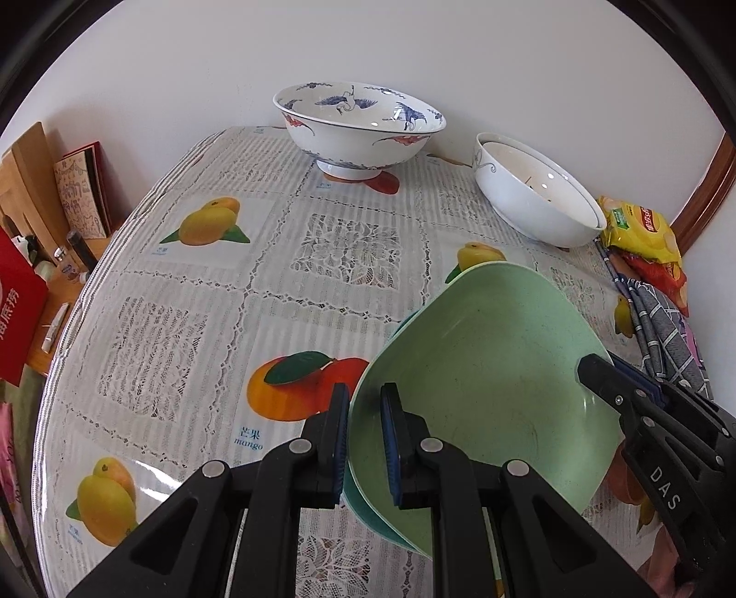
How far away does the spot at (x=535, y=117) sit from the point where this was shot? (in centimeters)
I'd say 28.2 centimeters.

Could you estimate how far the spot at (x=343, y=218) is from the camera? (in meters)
It's 0.239 meters away.

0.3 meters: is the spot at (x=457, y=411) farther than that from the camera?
No

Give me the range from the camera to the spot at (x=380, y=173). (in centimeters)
It's roughly 29.6 centimeters from the lens.

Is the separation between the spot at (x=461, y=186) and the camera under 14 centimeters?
No

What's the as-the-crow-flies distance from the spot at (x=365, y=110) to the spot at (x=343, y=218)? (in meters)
I get 0.189 meters.

